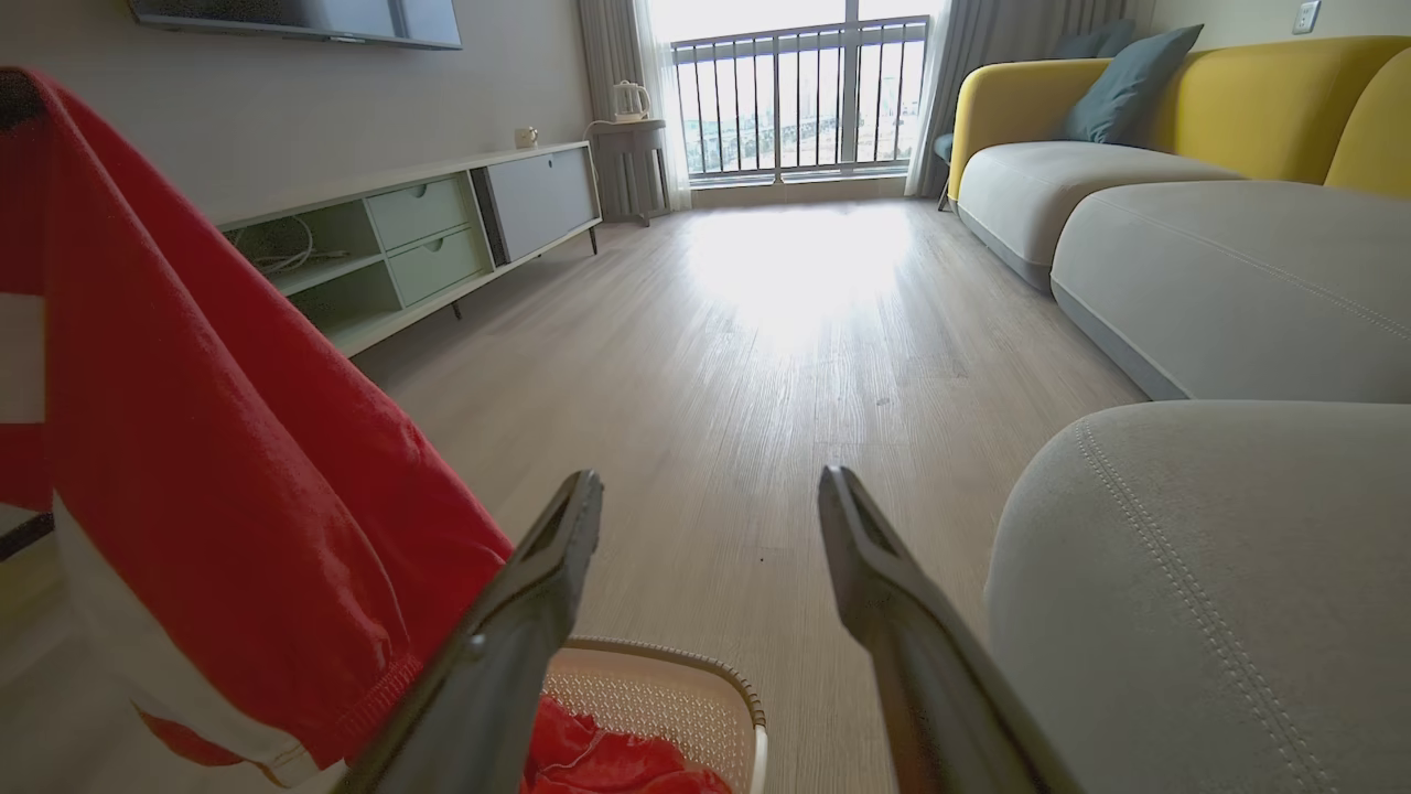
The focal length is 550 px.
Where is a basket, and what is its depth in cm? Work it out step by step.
Position in the image: (654, 690)
Opposite edges: (651, 736), (692, 654)
Apparent size = √((692 - 651)² + (736 - 654)²) = 92 px
Physical size ≈ 8.7 cm
Distance from the camera = focal length · physical size / apparent size = 550 · 8.7 / 92 = 52.0 cm
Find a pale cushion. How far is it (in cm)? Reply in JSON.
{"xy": [1231, 282], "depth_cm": 79.7}
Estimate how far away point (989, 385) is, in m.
1.201
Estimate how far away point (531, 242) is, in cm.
206.9
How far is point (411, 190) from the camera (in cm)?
150.6
